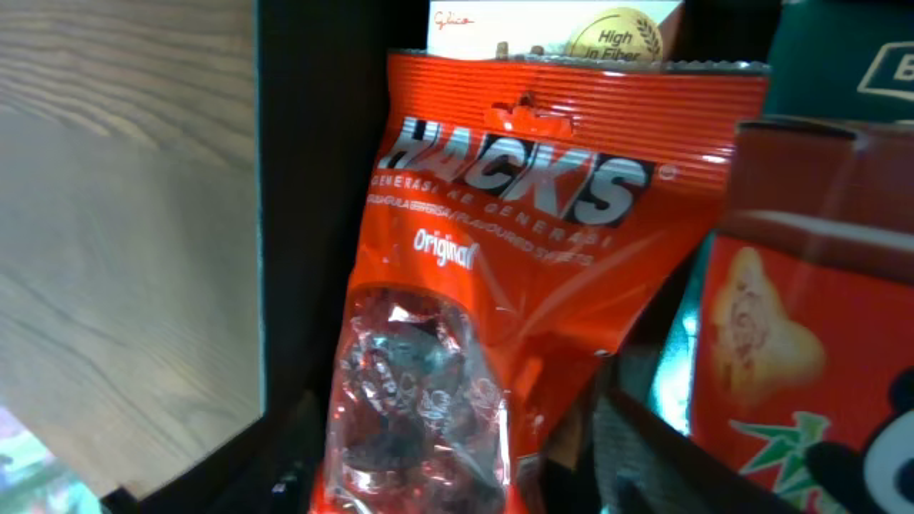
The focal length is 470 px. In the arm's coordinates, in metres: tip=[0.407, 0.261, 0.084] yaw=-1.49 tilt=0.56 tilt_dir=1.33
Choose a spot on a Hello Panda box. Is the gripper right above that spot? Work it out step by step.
Hello Panda box: pixel (804, 394)
Spot straight below the gripper: (489, 386)
Offset right in the image ≈ 0.055 m
Offset up in the image ≈ 0.024 m
Image right, in the arm's axes = (cos(yaw), sin(yaw)) = (cos(-1.49), sin(-1.49)) = (0.081, -0.997)
Image up, in the arm's axes = (-sin(yaw), cos(yaw)) = (0.997, 0.081)
Move = offset right × image right + offset up × image up = 0.055 × (0.081, -0.997) + 0.024 × (0.997, 0.081) = (0.028, -0.053) m
Goal = tip + move = (0.407, 0.261) + (0.028, -0.053) = (0.435, 0.208) m
Distance to move = √(0.028² + (-0.053)²) = 0.060 m
Lined up (within 0.02 m)? 0.060 ≥ 0.02, so no
